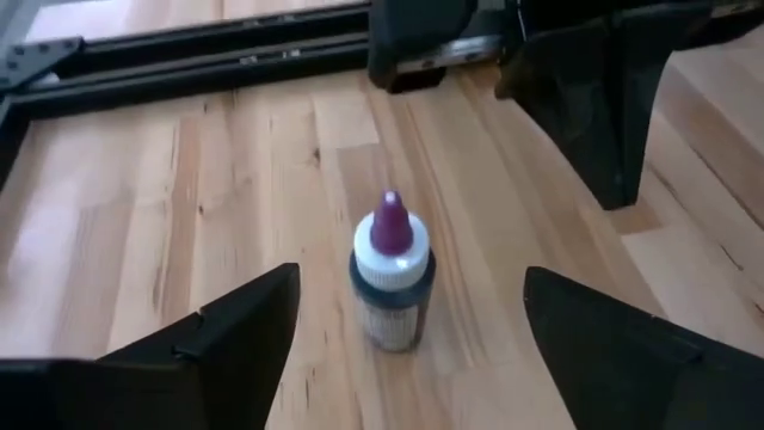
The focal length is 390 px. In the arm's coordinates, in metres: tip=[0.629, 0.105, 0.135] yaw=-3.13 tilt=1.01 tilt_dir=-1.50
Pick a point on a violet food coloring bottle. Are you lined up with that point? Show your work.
Violet food coloring bottle: pixel (390, 287)
Where the gripper would land if lowered straight down: (424, 388)
Offset right in the image ≈ -0.011 m
Offset up in the image ≈ 0.015 m
Image right, in the arm's axes = (cos(yaw), sin(yaw)) = (cos(-3.13), sin(-3.13)) = (-1.000, -0.012)
Image up, in the arm's axes = (-sin(yaw), cos(yaw)) = (0.012, -1.000)
Move = offset right × image right + offset up × image up = -0.011 × (-1.000, -0.012) + 0.015 × (0.012, -1.000) = (0.011, -0.015) m
Target = tip + move = (0.629, 0.105) + (0.011, -0.015) = (0.640, 0.090) m
Distance to move = √(0.011² + (-0.015)²) = 0.019 m
Lined up (within 0.02 m)? 0.019 < 0.02, so yes
